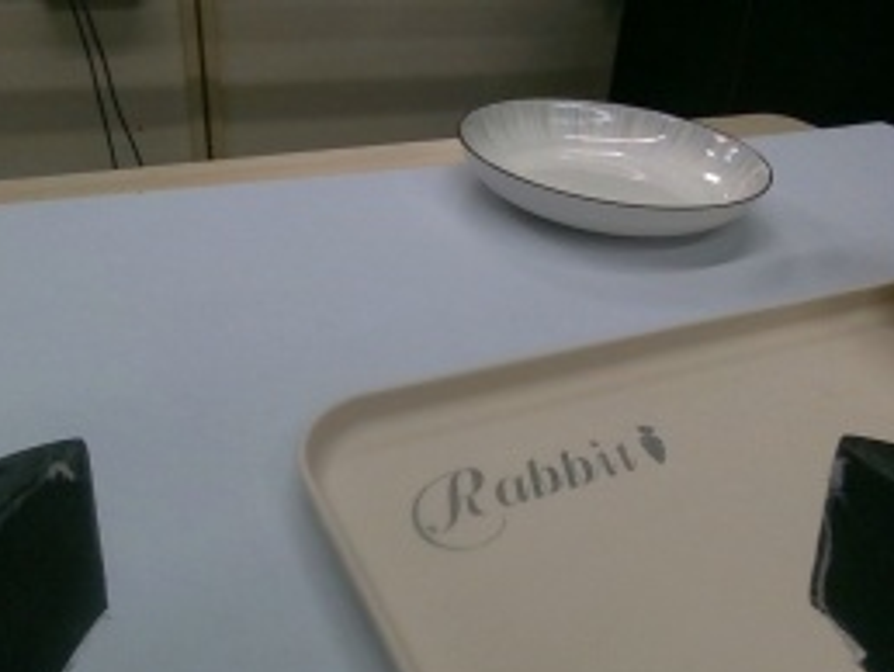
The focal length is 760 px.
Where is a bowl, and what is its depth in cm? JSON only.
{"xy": [621, 171], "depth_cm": 48.0}
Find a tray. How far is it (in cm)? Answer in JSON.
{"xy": [566, 497], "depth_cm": 24.7}
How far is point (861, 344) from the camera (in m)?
0.333
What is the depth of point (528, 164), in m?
0.475
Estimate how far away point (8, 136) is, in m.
1.335
